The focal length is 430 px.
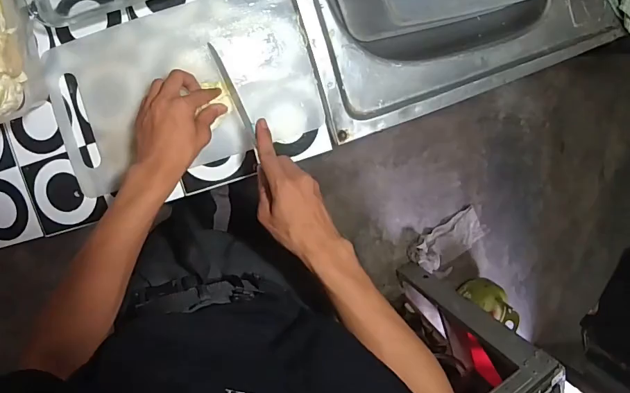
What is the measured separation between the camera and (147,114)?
1.397 feet

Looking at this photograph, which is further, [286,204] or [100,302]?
[286,204]

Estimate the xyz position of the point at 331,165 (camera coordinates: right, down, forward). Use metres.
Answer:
(0.055, -0.105, 1.453)

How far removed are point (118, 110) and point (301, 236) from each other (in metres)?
0.26

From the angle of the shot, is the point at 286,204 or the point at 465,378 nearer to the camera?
the point at 286,204

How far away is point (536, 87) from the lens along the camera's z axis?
1606 millimetres

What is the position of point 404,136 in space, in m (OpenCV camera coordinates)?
(0.323, -0.203, 1.500)

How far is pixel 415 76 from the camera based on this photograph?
0.57m

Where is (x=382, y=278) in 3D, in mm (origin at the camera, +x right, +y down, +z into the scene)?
(265, 315, 1605)

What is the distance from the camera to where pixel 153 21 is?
0.45 m

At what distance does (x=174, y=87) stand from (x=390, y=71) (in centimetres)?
28.9

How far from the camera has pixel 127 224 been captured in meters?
0.38

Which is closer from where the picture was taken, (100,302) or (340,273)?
(100,302)

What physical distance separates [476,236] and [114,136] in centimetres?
154.8

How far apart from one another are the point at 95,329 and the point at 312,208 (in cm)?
24.8

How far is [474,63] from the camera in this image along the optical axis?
1.936 ft

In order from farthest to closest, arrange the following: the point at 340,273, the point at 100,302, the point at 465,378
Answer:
the point at 465,378
the point at 340,273
the point at 100,302

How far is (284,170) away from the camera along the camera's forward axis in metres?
0.46

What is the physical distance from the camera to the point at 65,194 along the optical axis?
477 millimetres

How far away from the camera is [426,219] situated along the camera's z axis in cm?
159.9

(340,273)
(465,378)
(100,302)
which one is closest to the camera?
(100,302)

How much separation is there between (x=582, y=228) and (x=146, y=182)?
6.724ft

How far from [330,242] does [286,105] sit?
0.611 ft
